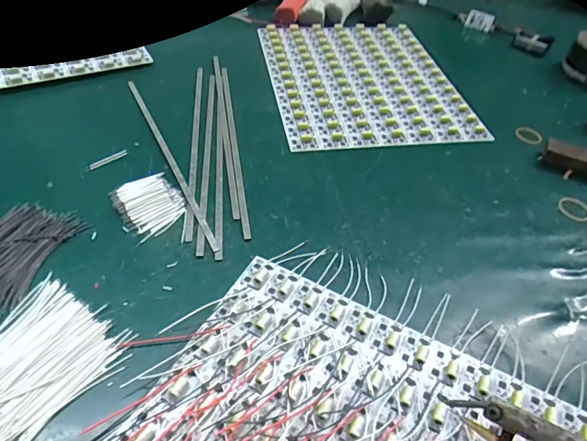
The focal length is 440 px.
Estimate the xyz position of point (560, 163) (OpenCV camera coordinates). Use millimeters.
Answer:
(301, -64, 498)

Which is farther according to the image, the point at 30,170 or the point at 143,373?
the point at 30,170

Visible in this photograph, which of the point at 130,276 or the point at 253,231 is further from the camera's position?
the point at 253,231

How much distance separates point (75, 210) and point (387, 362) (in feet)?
0.970

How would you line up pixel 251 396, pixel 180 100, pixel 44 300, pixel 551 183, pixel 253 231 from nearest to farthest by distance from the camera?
1. pixel 251 396
2. pixel 44 300
3. pixel 253 231
4. pixel 551 183
5. pixel 180 100

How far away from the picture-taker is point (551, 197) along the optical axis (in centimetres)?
45.8

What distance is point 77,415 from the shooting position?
11.00 inches

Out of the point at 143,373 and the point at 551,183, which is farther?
the point at 551,183

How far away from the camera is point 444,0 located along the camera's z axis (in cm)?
83.4

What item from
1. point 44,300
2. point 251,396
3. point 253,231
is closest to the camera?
point 251,396

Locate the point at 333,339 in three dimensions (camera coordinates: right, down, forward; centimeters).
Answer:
(2.9, 8.8, 32.6)

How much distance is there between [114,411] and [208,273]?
12.1 centimetres

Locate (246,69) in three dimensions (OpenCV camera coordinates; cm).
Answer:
(-6.4, -20.5, 60.2)

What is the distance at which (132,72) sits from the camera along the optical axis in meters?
0.573

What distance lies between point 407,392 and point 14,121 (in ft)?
1.567

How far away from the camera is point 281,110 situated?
539mm

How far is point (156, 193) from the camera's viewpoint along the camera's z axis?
1.347 feet

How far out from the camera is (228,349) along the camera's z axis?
0.315 m

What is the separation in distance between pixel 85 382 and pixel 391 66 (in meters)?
0.549

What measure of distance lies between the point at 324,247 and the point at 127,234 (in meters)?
0.174

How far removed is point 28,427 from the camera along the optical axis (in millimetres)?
271

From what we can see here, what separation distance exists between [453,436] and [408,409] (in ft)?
0.105

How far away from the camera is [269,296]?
35.0 cm
